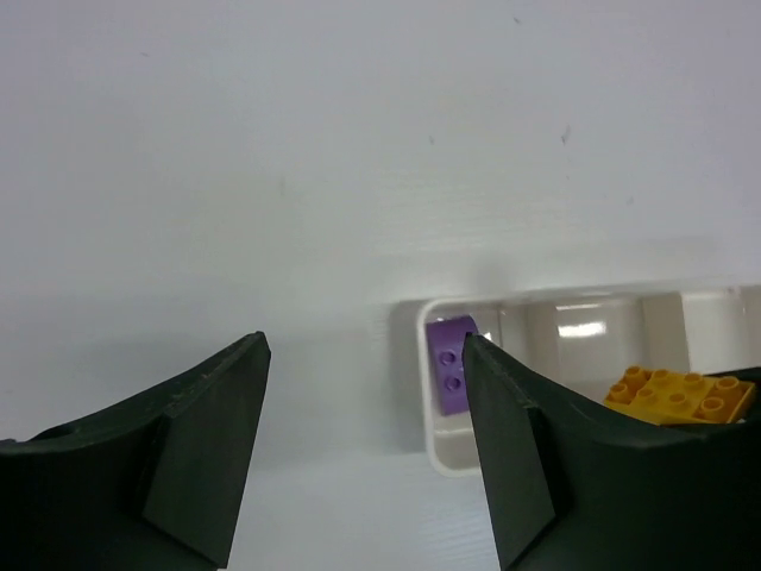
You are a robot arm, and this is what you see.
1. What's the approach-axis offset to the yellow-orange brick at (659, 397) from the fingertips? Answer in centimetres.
~2.6 cm
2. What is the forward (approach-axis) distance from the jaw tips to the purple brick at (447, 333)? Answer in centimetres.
~8.8 cm
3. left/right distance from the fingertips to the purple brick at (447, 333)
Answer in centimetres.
right: 4.8 cm
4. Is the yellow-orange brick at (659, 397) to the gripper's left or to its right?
right
